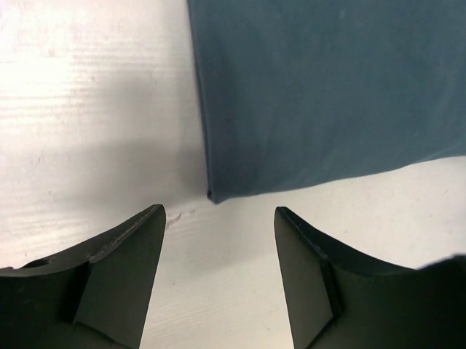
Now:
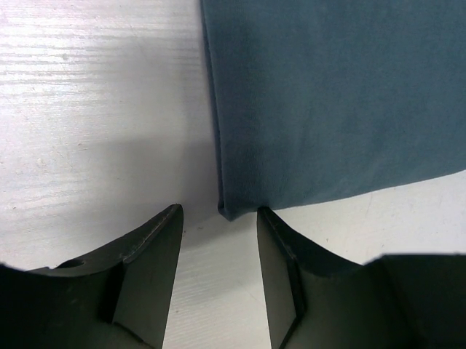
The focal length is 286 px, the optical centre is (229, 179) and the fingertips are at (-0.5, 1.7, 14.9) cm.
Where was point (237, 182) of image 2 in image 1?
[221, 173]
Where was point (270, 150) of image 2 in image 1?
[245, 148]
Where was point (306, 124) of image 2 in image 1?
[273, 128]
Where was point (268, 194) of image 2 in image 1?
[245, 183]
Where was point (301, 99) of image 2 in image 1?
[269, 109]
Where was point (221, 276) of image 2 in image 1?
[211, 254]
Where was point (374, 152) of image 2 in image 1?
[328, 149]
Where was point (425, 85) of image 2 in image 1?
[368, 99]
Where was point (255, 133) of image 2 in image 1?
[234, 134]
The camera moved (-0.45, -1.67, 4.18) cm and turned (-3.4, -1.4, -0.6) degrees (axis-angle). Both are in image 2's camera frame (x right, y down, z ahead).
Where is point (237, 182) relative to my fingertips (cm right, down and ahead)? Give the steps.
Same point in image 1: (221, 173)
Lens distortion: small
With the camera's turn undone = (221, 173) rotated by (3.4, 1.4, 0.6) degrees = (228, 156)
Disparity in y = 156 - 182 = -26 px
Pixels from centre = 156 - 179 = -23 px
Depth = (focal length * move down - pixels from centre * move ahead) / disparity = (286 * (-1.67) - (-23) * 4.18) / (-26) = (-477.62 - (-96.14)) / (-26) = -381.48 / (-26) = 14.7 cm
Right of the camera = (x - centre x) * depth / focal length = (237 - 229) * 14.7 / 286 = 0.4 cm
Down from the camera = (y - centre y) * depth / focal length = (182 - 179) * 14.7 / 286 = 0.2 cm
Offset = (right, down, depth) - fingertips = (0.4, 0.2, 14.7) - (-0.5, 1.7, 14.9) = (0.9, -1.5, -0.2) cm
Would closing now pinch that exact spot? maybe
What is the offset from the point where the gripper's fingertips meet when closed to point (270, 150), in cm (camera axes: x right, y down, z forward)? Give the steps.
Same point in image 1: (245, 148)
Lens distortion: small
With the camera's turn undone = (245, 148) rotated by (3.4, 1.4, 0.6) degrees = (253, 131)
Disparity in y = 131 - 150 = -19 px
Pixels from centre = 131 - 179 = -48 px
Depth = (focal length * move down - pixels from centre * move ahead) / disparity = (286 * (-1.67) - (-48) * 4.18) / (-19) = (-477.62 - (-200.64)) / (-19) = -276.98 / (-19) = 14.6 cm
Right of the camera = (x - centre x) * depth / focal length = (270 - 229) * 14.6 / 286 = 2.1 cm
Down from the camera = (y - centre y) * depth / focal length = (150 - 179) * 14.6 / 286 = -1.5 cm
Offset = (right, down, depth) - fingertips = (2.1, -1.5, 14.6) - (-0.5, 1.7, 14.9) = (2.6, -3.2, -0.3) cm
Would closing now pinch that exact spot? no
